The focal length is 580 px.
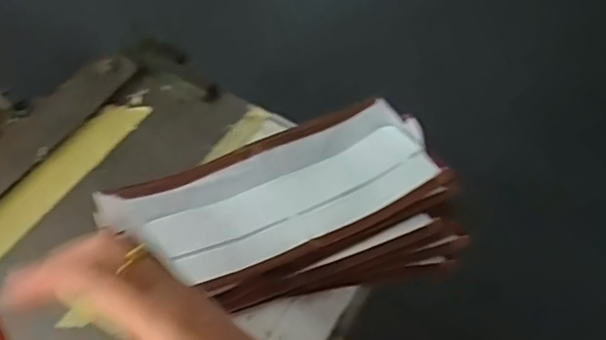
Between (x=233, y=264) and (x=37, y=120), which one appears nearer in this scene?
(x=233, y=264)

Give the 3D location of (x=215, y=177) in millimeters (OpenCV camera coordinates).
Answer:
(-68, 6, 448)

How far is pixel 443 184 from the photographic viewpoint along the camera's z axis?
0.427 meters

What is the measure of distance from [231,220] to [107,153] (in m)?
0.135

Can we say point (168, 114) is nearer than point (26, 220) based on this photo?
No

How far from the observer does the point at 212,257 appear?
15.58 inches

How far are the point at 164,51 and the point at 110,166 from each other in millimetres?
133

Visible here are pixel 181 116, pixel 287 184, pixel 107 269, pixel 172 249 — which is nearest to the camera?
pixel 107 269

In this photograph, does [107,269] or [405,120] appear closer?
[107,269]

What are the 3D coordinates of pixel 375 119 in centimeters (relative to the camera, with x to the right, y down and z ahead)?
(5.6, -3.9, 46.7)

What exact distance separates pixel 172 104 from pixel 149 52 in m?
0.063

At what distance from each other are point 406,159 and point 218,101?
18.0cm

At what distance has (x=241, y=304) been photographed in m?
0.402

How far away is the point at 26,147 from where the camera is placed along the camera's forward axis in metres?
0.465

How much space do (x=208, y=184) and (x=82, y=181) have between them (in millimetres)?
109

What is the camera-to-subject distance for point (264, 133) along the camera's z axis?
0.509 meters

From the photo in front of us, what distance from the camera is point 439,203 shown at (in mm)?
439

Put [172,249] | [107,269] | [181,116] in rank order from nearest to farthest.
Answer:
[107,269], [172,249], [181,116]

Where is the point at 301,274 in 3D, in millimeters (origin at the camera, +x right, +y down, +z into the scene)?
(-2, 74, 410)

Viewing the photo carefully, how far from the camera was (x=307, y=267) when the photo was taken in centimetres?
41.1

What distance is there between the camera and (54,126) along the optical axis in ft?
1.576

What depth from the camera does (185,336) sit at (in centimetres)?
24.2

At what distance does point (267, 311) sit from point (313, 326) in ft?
0.110
